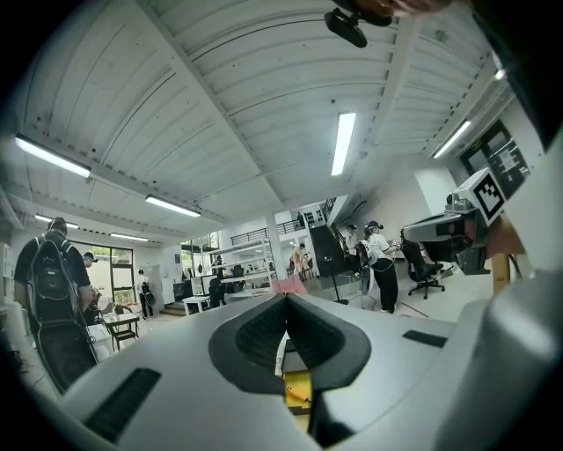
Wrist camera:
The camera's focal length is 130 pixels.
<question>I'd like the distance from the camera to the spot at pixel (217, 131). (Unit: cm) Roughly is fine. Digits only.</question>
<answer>137</answer>
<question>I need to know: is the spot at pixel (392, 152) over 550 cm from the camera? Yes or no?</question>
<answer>no</answer>
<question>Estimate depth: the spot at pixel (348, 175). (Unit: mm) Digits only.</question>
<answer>3051</answer>
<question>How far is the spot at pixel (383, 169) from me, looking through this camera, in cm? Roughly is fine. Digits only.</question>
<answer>286</answer>
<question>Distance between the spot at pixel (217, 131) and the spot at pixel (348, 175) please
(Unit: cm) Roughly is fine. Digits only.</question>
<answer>299</answer>
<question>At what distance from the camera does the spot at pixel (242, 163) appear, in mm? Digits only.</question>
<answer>2030</answer>
